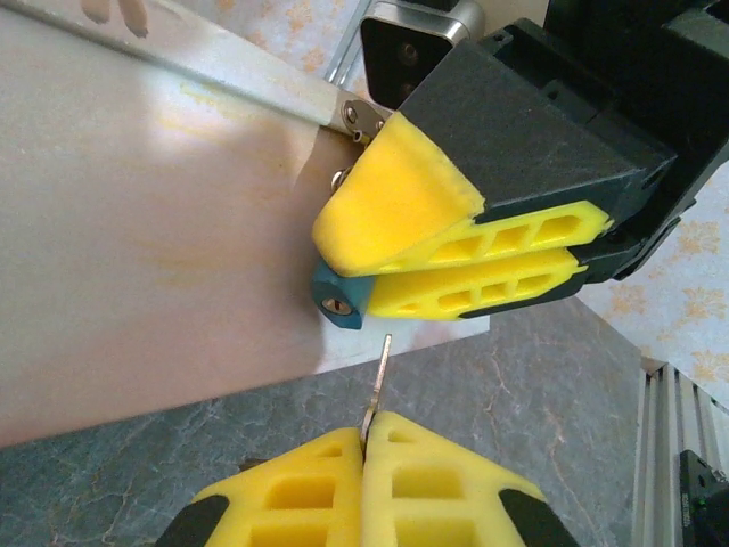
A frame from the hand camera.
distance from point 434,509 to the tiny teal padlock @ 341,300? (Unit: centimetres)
5.8
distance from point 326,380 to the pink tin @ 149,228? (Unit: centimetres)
23.8
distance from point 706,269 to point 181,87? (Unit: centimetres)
72.9
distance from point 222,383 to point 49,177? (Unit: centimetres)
5.3
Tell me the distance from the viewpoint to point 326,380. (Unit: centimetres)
31.1
